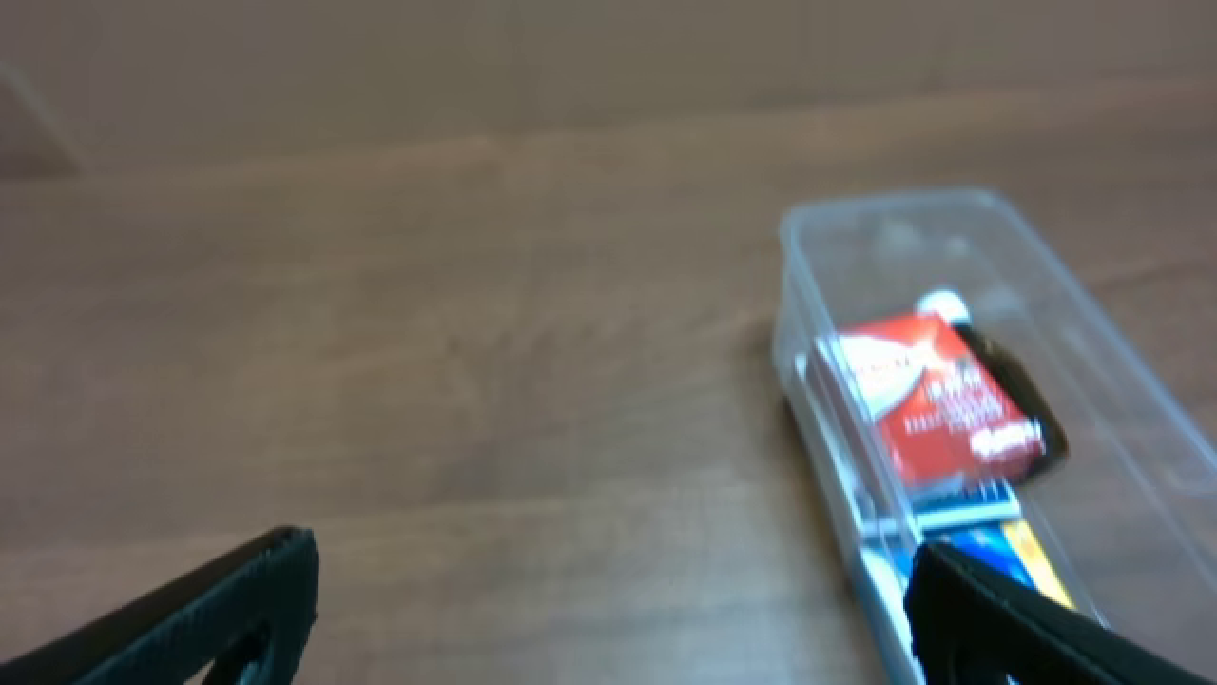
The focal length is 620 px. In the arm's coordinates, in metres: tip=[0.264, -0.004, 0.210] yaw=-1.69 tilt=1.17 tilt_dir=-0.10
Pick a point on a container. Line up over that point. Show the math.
Container: at (1117, 510)
Where the gripper would land: below the image
Gap right in the image ~ 0.265 m
Gap up in the image ~ 0.112 m
Image right, in the arm's axes = (cos(yaw), sin(yaw)) = (cos(-1.69), sin(-1.69)) = (-0.119, -0.993)
Image up, in the arm's axes = (-sin(yaw), cos(yaw)) = (0.993, -0.119)
Move = gap right * image right + gap up * image up = 0.265 * (-0.119, -0.993) + 0.112 * (0.993, -0.119) = (0.080, -0.276) m
Goal = tip + move = (0.264, -0.004) + (0.080, -0.276) = (0.344, -0.280) m
Distance to move = sqrt(0.080**2 + (-0.276)**2) = 0.287 m
Already lined up (within 0.02 m)? 0.287 >= 0.02, so no
